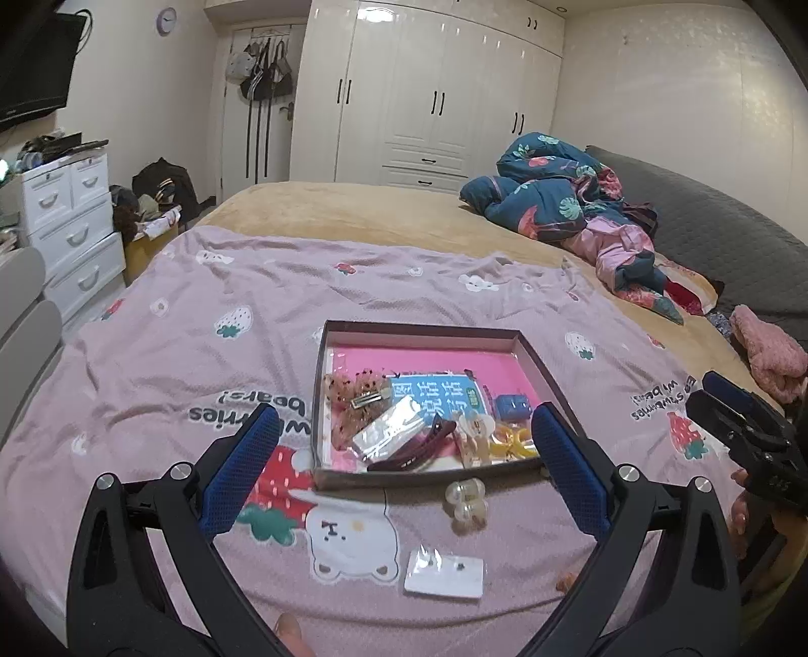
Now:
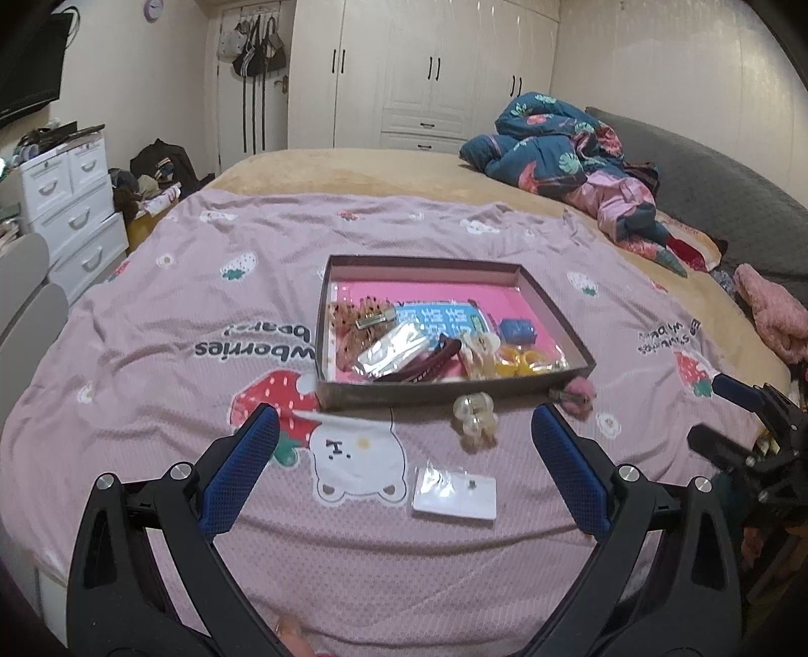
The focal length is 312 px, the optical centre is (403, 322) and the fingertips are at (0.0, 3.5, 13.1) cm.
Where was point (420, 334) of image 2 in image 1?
[415, 417]
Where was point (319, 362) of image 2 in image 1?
[315, 443]
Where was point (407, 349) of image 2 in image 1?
[403, 431]
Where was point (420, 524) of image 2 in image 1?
[411, 601]
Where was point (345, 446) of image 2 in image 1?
[340, 527]
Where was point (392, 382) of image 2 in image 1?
[386, 471]
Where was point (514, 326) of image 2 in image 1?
[509, 403]
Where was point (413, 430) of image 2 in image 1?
[406, 512]
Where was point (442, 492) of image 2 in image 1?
[432, 573]
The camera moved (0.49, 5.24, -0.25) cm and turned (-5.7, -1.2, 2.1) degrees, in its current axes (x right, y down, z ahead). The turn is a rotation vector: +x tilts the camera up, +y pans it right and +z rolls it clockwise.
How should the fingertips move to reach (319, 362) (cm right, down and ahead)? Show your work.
Same point in image 1: (315, 443)
Lens distortion: too large to triangulate
Depth ≈ 27.4 cm
Right of the camera ≈ -7.6 cm
Down from the camera ≈ 3.6 cm
Offset = (right, down, depth) - fingertips = (-7.6, 3.6, 27.4) - (0.0, 3.5, 13.1) = (-7.6, 0.1, 14.3) cm
Would closing now pinch that exact spot? no
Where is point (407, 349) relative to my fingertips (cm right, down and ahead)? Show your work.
Same point in image 1: (403, 431)
Lens distortion: too large to triangulate
Depth ≈ 31.1 cm
Right of the camera = (x - centre x) * depth / focal length = (407 - 403) * 31.1 / 312 = 0.4 cm
Down from the camera = (y - centre y) * depth / focal length = (349 - 322) * 31.1 / 312 = 2.7 cm
Offset = (right, down, depth) - fingertips = (0.4, 2.7, 31.1) - (0.0, 3.5, 13.1) = (0.4, -0.8, 18.0) cm
Would closing now pinch that exact spot? no
